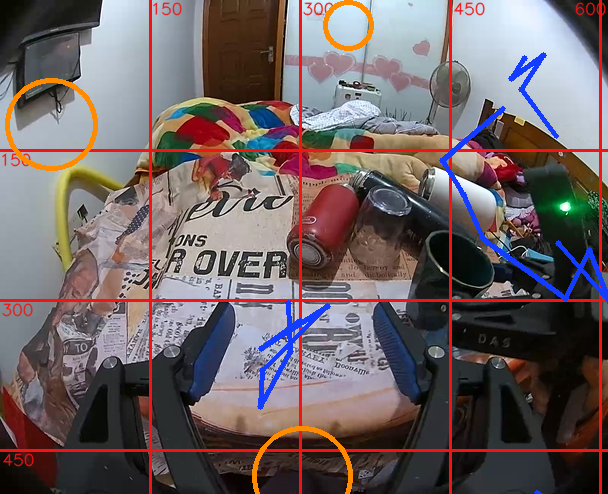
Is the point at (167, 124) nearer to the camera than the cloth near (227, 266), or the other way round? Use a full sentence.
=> Depth-wise, of the cloth near (227, 266) and the point at (167, 124), the nearer is the cloth near (227, 266).
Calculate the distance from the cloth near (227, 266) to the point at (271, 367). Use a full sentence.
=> Taking depth into account, the cloth near (227, 266) and the point at (271, 367) are 5 in apart.
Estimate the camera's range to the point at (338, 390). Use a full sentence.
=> The depth of the point at (338, 390) is 7 in.
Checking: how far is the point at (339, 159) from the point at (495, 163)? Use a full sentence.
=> The segment joining the point at (339, 159) and the point at (495, 163) has a length of 33 in.
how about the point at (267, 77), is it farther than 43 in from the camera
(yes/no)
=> Yes.
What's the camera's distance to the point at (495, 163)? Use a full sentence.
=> The point at (495, 163) lies at roughly 31 in from the camera.
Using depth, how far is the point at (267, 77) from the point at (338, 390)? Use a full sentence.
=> The distance separating the point at (267, 77) and the point at (338, 390) is roughly 110 in.
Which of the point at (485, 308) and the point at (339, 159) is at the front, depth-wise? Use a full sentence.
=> From the camera's viewpoint, the closer of the point at (485, 308) and the point at (339, 159) is the point at (485, 308).
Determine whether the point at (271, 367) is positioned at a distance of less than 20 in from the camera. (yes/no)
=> Yes.
